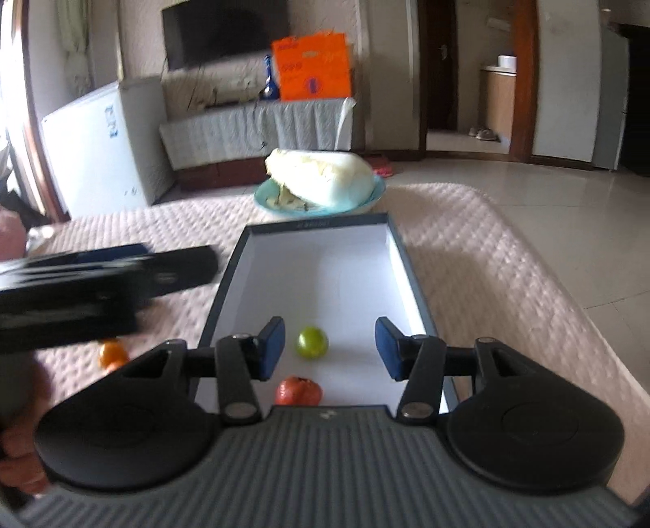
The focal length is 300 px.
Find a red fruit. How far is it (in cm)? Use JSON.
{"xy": [299, 391], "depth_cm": 16.5}
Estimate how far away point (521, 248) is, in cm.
33.9
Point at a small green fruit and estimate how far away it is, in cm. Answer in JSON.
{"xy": [312, 342], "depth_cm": 22.7}
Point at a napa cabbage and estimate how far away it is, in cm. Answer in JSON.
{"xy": [321, 177], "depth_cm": 40.8}
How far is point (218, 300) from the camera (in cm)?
25.2
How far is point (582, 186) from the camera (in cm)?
176.7
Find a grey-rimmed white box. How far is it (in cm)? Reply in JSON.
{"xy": [325, 264], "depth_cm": 34.1}
